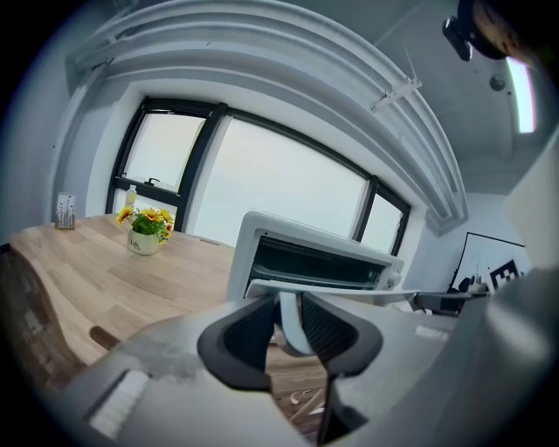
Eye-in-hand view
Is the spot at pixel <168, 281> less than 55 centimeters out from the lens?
Yep.
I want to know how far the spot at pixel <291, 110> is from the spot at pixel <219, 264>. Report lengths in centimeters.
110.6
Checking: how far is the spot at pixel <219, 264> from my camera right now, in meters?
0.516
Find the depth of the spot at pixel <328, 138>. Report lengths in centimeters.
98.2
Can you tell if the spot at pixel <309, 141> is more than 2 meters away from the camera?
Nope.
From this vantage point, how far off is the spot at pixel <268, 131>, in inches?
40.2
